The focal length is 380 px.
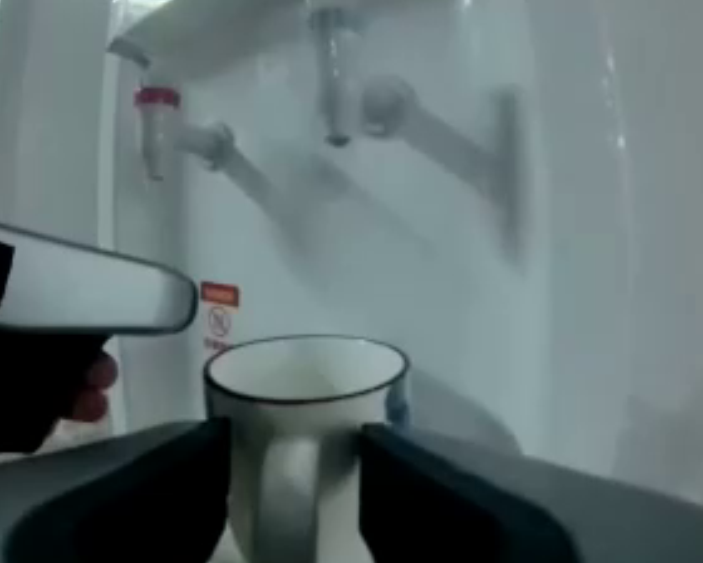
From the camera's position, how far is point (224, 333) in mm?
221

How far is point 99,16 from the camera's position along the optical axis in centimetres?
52.7

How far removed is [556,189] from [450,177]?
0.044 metres

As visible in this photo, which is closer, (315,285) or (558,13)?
(558,13)

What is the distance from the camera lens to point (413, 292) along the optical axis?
0.167m

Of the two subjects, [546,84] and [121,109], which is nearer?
[546,84]

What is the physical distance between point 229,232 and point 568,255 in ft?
0.559

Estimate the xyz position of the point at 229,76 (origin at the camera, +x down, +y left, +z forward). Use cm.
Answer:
(-12.1, 7.1, 19.6)

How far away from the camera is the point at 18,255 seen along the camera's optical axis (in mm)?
89

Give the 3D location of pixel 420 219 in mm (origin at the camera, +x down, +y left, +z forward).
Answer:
(-26, -30, 161)

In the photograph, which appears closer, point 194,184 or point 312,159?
point 312,159

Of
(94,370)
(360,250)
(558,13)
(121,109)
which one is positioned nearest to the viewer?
(558,13)

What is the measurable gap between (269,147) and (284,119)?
17 mm

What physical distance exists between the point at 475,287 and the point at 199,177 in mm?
171

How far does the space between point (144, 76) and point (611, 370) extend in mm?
243

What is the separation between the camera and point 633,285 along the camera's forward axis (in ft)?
0.384

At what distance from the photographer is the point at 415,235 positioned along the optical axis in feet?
0.535

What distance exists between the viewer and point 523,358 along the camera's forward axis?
14.7cm

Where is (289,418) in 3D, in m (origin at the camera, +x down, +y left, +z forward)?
(0.036, 0.015, 0.097)

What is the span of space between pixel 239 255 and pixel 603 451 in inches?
7.62

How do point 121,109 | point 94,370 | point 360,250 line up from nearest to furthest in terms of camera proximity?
point 94,370, point 360,250, point 121,109

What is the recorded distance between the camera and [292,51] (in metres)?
0.176

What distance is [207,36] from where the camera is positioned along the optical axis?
0.654ft
